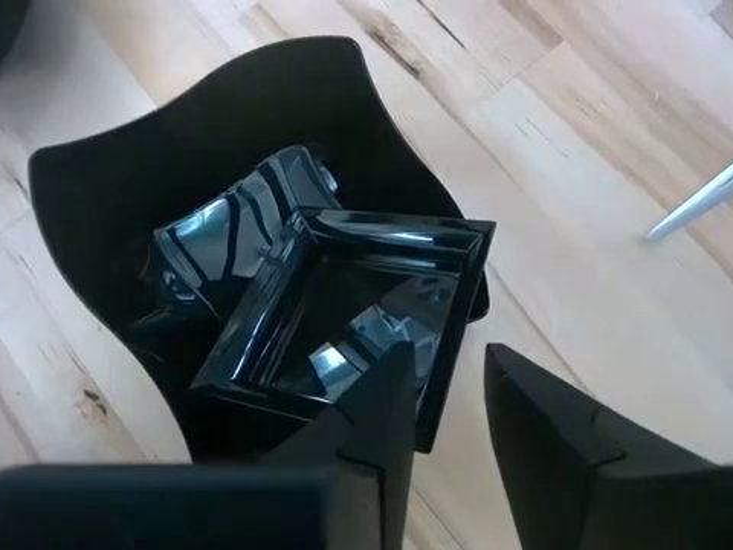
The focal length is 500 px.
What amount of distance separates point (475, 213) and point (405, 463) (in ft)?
0.354

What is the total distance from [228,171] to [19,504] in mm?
121

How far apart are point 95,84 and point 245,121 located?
7.9cm

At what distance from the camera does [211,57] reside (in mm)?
189

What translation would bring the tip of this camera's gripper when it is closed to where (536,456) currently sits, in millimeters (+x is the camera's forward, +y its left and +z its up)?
(-34, -7, -9)

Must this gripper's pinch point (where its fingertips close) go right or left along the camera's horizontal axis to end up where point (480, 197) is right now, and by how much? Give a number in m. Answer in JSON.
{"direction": "right", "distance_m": 0.021}

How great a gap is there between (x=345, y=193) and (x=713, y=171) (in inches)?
5.13

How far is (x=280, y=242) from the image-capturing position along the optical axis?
132mm

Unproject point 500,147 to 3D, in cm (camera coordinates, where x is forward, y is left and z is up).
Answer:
(17.4, -4.8, 4.5)

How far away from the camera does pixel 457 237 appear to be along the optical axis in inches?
4.73

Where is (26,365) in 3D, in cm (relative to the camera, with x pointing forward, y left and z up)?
(17.3, 11.3, -3.0)

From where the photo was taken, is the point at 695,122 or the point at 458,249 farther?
the point at 695,122

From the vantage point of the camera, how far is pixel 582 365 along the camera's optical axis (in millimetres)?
160

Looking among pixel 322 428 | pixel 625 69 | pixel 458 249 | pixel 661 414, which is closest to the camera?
pixel 322 428

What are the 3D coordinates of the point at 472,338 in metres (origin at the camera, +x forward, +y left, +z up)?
(0.164, -0.035, -0.021)

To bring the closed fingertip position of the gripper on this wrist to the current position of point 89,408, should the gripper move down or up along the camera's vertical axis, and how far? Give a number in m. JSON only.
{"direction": "down", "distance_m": 0.025}

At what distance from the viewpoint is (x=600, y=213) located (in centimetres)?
16.7

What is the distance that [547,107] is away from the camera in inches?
6.92

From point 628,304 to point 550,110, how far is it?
7.4 cm

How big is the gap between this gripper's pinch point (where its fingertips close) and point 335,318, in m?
0.034

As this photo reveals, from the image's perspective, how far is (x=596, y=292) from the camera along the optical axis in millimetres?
163

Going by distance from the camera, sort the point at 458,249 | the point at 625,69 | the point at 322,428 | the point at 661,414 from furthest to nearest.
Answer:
1. the point at 625,69
2. the point at 661,414
3. the point at 458,249
4. the point at 322,428

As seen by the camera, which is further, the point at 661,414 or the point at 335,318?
the point at 661,414

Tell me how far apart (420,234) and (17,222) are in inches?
5.85

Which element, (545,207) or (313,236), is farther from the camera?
(545,207)

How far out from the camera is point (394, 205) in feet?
0.532

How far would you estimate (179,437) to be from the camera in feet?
0.543
